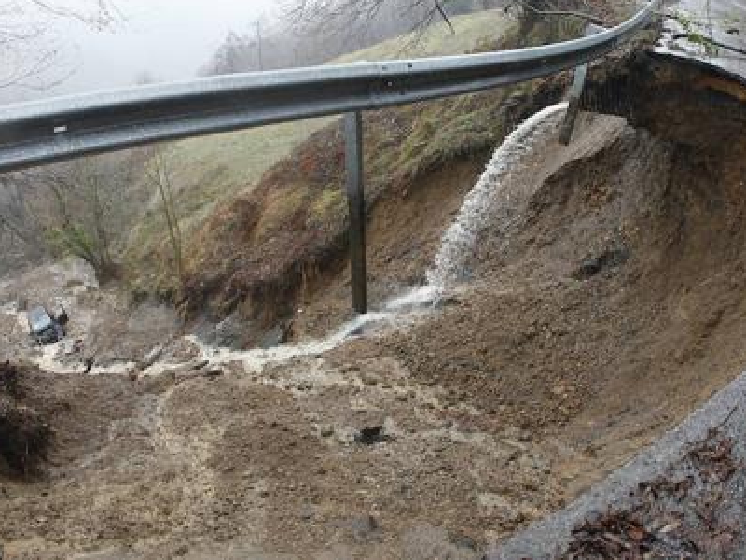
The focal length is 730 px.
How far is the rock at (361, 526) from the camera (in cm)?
301.6
